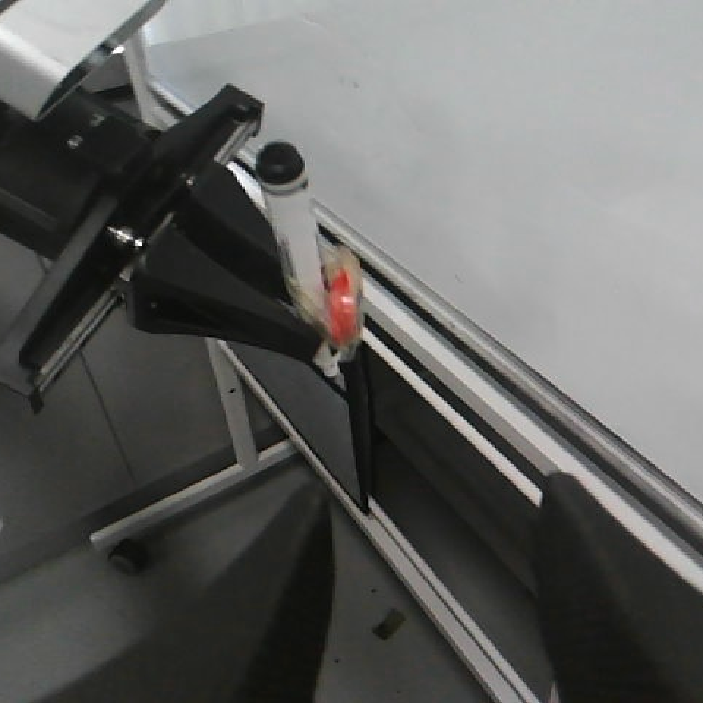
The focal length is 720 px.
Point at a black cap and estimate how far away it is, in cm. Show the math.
Position in the image: (280, 164)
Opposite edges: (257, 162), (303, 162)
Span in pixels = 303 - 257 = 46 px
Physical span ≈ 1.2 cm
Distance from the camera = focal length · physical span / span in pixels = 720 · 1.2 / 46 = 18.8 cm
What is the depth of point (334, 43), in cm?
49.3
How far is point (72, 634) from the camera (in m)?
1.228
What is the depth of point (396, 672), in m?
1.165
